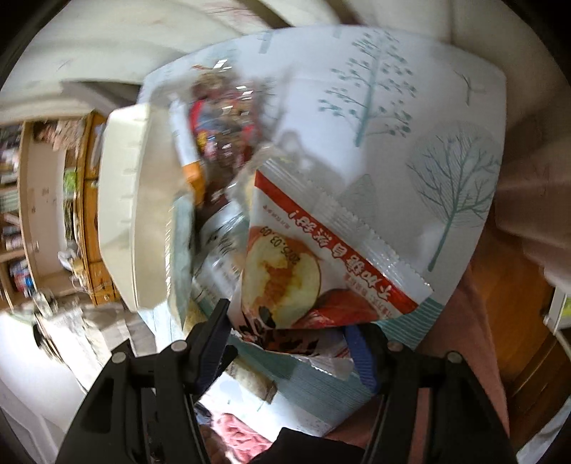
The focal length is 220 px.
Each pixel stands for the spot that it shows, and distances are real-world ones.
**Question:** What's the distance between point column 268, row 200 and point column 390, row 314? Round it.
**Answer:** 3 inches

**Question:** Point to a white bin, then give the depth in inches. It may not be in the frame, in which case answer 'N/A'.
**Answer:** column 125, row 213, 16 inches

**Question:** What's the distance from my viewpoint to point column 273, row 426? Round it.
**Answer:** 12 inches

